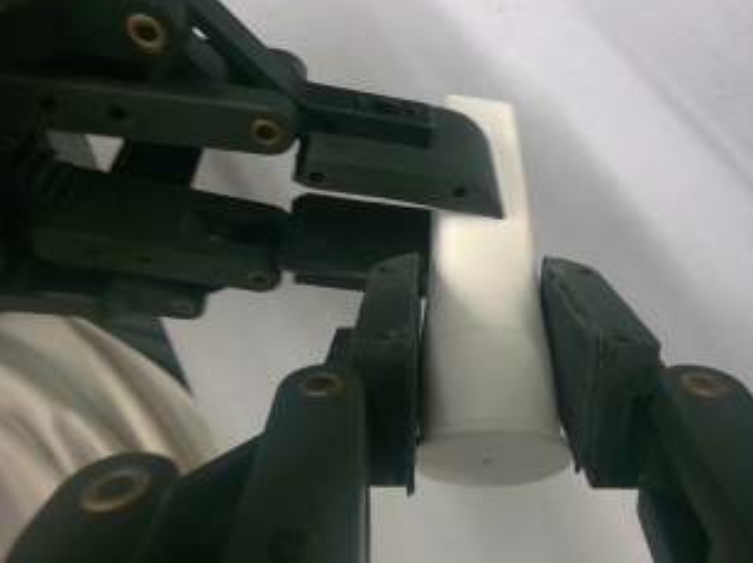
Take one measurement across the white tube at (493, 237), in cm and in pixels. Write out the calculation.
Actual span ~ 7.1 cm
Edges: (493, 103), (493, 483)
Span in the image = 483 - 103 = 380 px
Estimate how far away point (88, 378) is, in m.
0.26
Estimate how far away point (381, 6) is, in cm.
21.0
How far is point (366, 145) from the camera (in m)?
0.10
